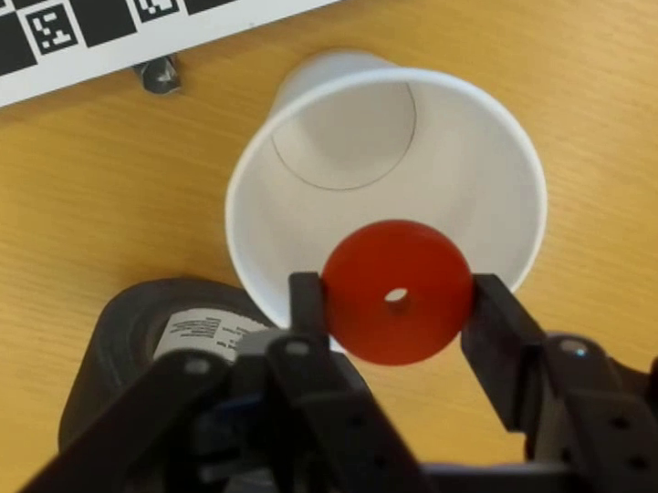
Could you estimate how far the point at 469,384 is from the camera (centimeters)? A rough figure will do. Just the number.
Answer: 36
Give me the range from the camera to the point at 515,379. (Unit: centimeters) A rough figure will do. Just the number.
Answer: 14
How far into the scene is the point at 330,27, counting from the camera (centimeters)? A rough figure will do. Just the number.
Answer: 27
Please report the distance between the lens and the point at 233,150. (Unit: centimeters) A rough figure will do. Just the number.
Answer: 29
